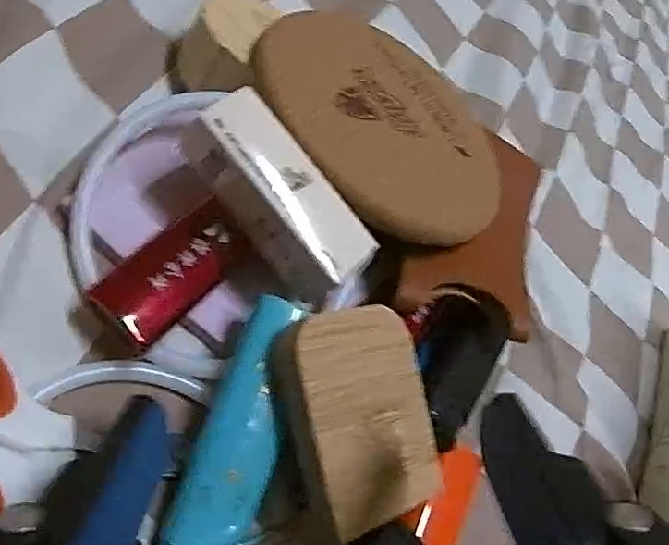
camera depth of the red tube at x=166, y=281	134 mm
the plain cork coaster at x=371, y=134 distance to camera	165 mm
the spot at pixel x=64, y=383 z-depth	127 mm
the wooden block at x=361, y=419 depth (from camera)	128 mm
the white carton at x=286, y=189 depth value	138 mm
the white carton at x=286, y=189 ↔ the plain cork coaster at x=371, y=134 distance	41 mm
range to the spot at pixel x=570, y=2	350 mm
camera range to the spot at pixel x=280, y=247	141 mm
